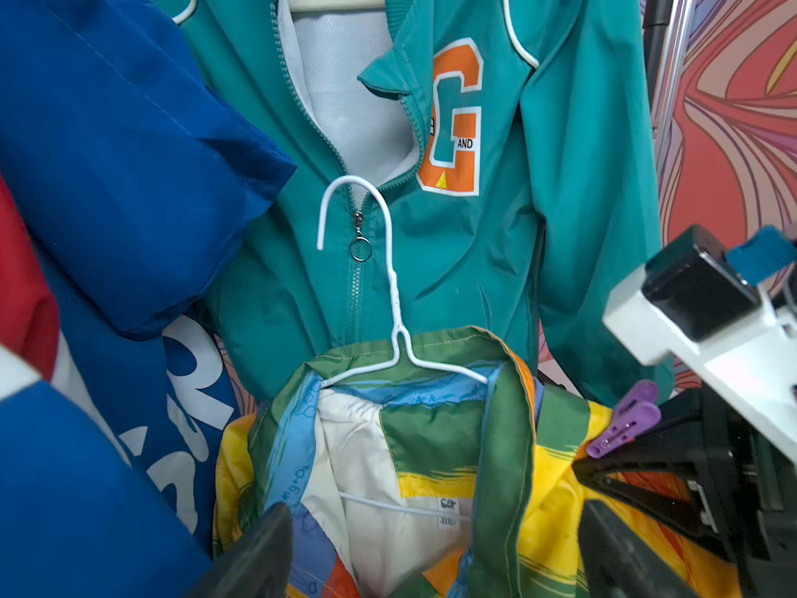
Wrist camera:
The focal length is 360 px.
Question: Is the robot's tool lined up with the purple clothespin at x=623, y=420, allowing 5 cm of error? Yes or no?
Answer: No.

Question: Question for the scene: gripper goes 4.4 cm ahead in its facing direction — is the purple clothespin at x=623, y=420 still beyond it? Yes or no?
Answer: Yes.

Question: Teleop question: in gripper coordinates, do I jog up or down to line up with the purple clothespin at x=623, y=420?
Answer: Down.

